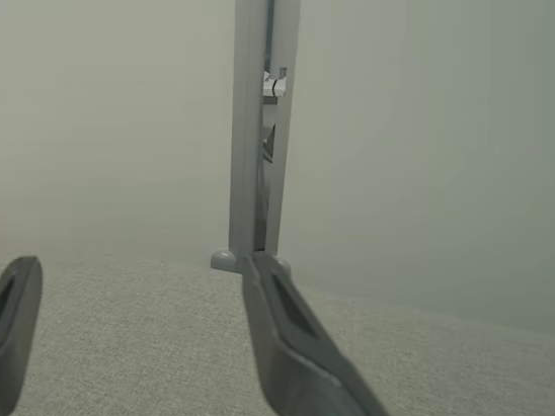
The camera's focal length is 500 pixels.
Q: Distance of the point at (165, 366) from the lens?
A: 0.289 m, roughly.
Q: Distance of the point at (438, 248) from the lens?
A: 0.656 m, roughly.
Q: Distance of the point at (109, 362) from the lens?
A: 0.284 m, roughly.
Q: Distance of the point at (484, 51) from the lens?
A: 0.573 m, roughly.
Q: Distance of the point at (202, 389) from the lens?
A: 0.277 m, roughly.
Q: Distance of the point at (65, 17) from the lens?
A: 0.628 m, roughly.
